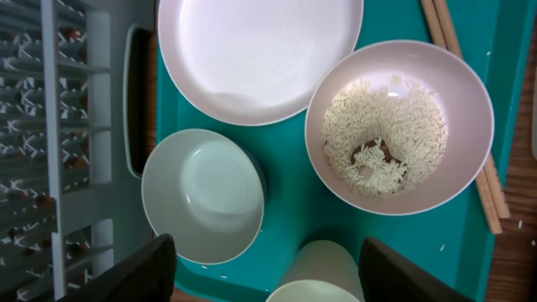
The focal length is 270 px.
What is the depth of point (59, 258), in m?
0.222
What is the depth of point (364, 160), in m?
0.204
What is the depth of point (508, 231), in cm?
21.4
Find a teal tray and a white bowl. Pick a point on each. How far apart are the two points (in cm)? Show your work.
Teal tray: pixel (306, 214), depth ~ 25.9 cm
White bowl: pixel (414, 59), depth ~ 19.4 cm
Gap in the image plane ~ 14.4 cm
Depth gap = 25.9 - 19.4 = 6.5 cm
Distance = sqrt(gap in the image plane**2 + depth gap**2) = sqrt(14.4**2 + 6.5**2) = 15.8 cm
